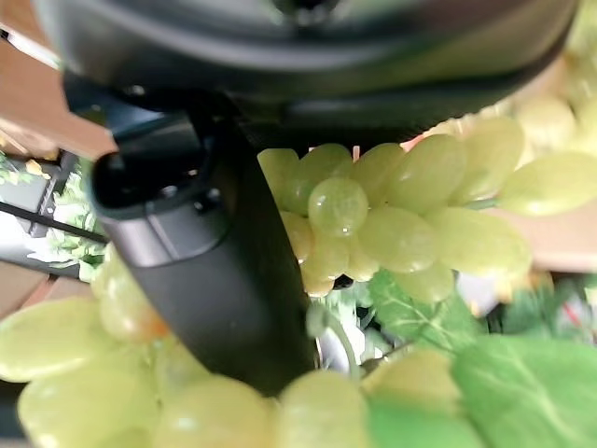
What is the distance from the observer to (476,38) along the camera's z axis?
0.04m

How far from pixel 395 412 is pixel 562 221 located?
24.0 centimetres

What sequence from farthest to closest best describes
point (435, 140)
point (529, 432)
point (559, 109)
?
1. point (559, 109)
2. point (435, 140)
3. point (529, 432)

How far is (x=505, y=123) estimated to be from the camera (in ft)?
0.32

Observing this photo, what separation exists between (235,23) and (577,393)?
11.2 cm

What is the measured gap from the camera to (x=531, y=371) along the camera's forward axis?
2.76 inches

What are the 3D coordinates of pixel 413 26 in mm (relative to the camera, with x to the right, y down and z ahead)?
(17, -29, 39)

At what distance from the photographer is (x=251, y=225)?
6.2 centimetres

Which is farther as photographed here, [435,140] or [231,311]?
[435,140]

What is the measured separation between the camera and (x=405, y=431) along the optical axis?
0.06m

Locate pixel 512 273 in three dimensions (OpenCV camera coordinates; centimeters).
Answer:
(7.0, 1.3, 8.9)

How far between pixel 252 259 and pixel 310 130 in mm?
42

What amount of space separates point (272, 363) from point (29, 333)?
5.9cm

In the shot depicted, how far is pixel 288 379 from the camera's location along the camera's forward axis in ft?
0.28

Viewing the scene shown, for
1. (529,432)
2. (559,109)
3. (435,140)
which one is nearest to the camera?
(529,432)

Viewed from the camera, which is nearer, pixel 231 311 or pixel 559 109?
pixel 231 311

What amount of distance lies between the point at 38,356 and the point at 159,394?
28mm

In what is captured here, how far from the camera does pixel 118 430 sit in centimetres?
6.2

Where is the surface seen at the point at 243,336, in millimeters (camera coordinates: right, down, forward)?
(-12, 26, 70)

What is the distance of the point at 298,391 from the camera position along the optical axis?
0.06m

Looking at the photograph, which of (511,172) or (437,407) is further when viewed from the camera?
(511,172)

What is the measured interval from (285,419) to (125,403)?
0.04m

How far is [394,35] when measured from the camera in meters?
0.04
